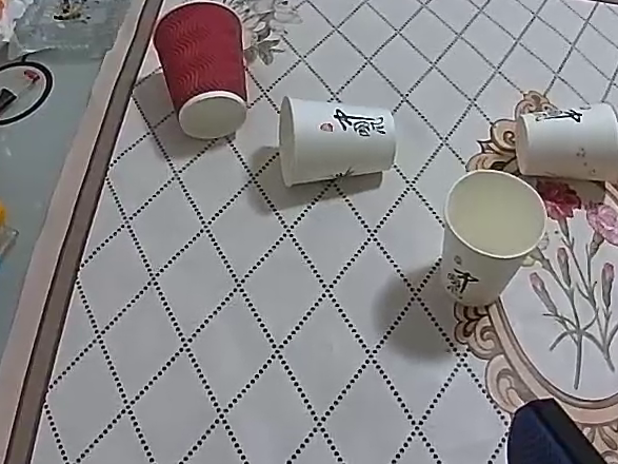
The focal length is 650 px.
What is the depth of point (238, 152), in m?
0.584
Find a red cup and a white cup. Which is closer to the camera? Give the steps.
Red cup: at (201, 38), depth ≈ 57.1 cm
White cup: at (494, 214), depth ≈ 43.3 cm
Compare the depths: 43.3 < 57.1
Answer: white cup
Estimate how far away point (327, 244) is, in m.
0.517
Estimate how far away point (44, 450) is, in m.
0.430
